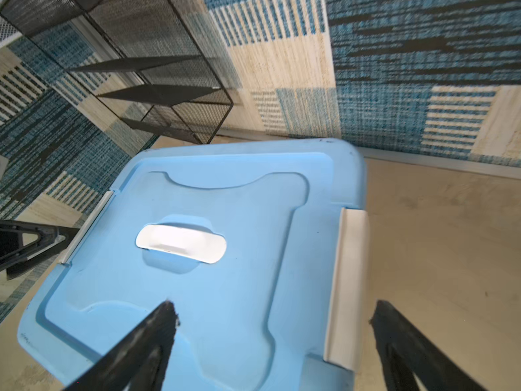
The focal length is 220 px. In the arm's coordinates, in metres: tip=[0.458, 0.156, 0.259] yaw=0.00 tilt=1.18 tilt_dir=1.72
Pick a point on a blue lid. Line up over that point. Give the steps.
Blue lid: at (263, 194)
Where the gripper would land: (304, 338)
Gap right in the image ~ -0.029 m
Gap up in the image ~ 0.111 m
Image right, in the arm's axes = (cos(yaw), sin(yaw)) = (cos(0.00), sin(0.00)) = (1.000, 0.000)
Image up, in the arm's axes = (-sin(yaw), cos(yaw)) = (0.000, 1.000)
Move = gap right * image right + gap up * image up = -0.029 * (1.000, 0.000) + 0.111 * (0.000, 1.000) = (-0.029, 0.111) m
Target = tip + move = (0.458, 0.156) + (-0.029, 0.111) = (0.429, 0.267) m
Distance to move = sqrt((-0.029)**2 + 0.111**2) = 0.115 m
Lined up before the move (within 0.02 m)? 0.115 >= 0.02, so no
